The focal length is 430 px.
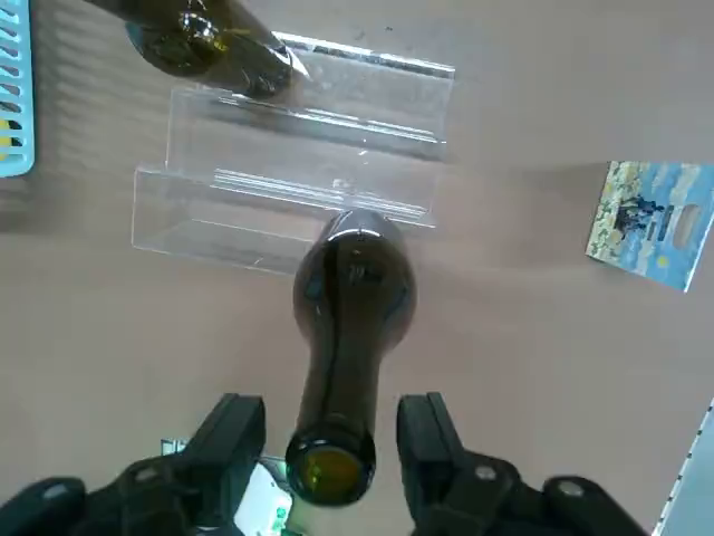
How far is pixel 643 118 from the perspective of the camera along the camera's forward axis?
512 mm

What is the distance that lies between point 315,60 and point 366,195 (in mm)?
169

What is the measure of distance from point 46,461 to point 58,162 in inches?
18.07

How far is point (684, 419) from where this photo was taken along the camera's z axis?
2.009ft

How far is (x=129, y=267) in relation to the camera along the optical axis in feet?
1.89

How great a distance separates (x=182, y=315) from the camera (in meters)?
0.59

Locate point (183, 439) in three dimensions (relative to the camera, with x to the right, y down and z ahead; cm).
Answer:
(-26.6, 25.0, 64.4)

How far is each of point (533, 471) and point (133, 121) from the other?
28.93 inches

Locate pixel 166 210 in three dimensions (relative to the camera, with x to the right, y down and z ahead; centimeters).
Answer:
(-25.0, -8.0, 55.4)

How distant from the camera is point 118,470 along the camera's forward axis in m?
0.66

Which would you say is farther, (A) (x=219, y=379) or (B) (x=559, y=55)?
(A) (x=219, y=379)

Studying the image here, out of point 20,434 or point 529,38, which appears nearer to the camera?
point 529,38

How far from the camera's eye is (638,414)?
0.61m

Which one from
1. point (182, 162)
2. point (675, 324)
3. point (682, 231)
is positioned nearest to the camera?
point (682, 231)

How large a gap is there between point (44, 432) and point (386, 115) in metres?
0.68

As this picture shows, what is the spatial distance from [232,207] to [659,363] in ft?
2.02

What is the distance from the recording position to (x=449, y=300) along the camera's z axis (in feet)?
1.89

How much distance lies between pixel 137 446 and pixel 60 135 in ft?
1.48

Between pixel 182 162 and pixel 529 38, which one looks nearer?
pixel 529 38

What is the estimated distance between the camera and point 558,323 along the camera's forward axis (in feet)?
1.90

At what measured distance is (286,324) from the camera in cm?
59.1

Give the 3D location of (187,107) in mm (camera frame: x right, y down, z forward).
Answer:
(-210, -201, 522)

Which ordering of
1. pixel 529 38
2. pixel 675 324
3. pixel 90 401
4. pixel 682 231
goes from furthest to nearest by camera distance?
pixel 90 401
pixel 675 324
pixel 529 38
pixel 682 231
